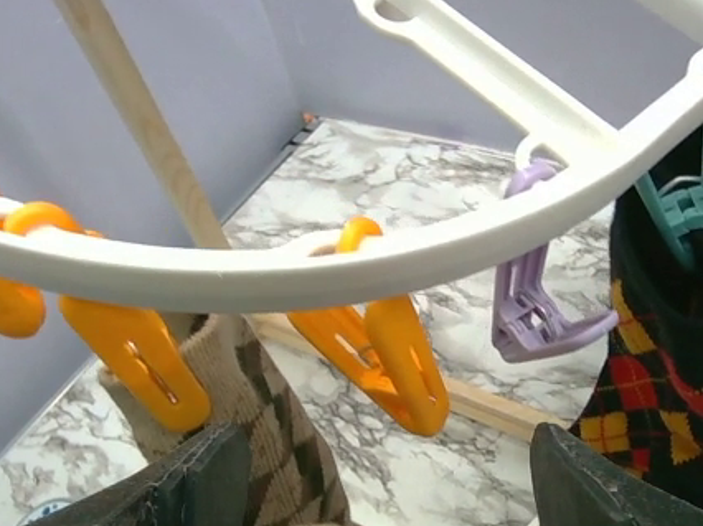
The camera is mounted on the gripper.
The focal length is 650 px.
**Hey, is the orange clip at 382,348 within 4.7 centimeters of your fingertips right now?**
yep

**Hey, is the dark argyle sock at 649,417 within 40 centimeters of your fingertips right now?**
yep

